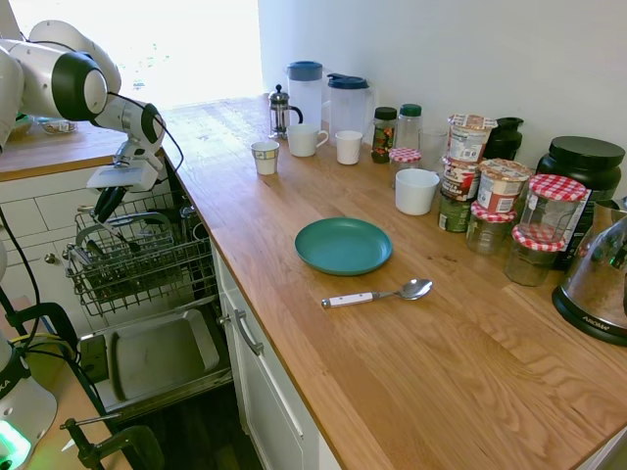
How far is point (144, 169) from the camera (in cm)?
95.1
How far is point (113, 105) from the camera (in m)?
0.946
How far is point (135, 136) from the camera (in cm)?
98.7
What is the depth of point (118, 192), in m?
0.962
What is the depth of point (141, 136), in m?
0.984
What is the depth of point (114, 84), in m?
0.750
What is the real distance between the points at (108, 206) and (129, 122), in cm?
21.4
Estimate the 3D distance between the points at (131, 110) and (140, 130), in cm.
5.1
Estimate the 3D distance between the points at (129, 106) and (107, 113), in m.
0.057
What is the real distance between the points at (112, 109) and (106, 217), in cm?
27.0
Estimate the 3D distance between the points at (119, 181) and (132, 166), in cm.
5.1
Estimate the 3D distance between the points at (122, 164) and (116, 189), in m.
0.073
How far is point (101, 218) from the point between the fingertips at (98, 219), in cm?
1.1
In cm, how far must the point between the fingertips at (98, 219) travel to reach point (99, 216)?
1.4
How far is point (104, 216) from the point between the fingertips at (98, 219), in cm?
1.6
